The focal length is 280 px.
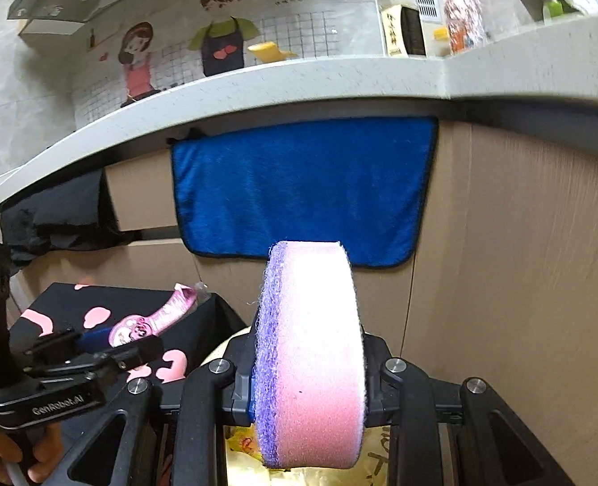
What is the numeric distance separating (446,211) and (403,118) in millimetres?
142

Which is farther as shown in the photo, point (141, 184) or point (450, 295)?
point (141, 184)

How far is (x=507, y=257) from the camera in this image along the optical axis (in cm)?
20.4

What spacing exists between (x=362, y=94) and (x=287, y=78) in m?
0.089

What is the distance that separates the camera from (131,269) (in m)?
0.474

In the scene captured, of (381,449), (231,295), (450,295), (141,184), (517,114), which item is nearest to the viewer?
(517,114)

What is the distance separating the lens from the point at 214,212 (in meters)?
0.389

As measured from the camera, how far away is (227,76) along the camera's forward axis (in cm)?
28.4

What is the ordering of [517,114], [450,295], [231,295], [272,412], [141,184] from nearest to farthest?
[272,412]
[517,114]
[450,295]
[141,184]
[231,295]

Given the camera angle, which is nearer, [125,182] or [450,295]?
[450,295]

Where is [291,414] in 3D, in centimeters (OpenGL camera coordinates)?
(-0.2, -4.4, -6.1)

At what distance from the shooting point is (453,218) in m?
0.331

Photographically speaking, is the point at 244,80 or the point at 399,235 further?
the point at 399,235

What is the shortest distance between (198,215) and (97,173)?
22.4 centimetres

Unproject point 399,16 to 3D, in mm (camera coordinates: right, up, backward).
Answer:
(194, 446, -377)

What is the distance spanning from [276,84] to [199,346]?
362 millimetres

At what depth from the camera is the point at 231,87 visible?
0.291 meters

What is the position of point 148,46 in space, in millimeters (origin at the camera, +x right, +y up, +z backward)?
(-586, 754, -734)

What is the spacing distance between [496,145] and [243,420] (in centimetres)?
28.7

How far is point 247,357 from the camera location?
3.37 inches

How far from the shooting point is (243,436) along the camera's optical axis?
0.730 ft

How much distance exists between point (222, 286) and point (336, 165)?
10.78 inches

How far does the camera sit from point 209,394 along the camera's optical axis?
66 millimetres
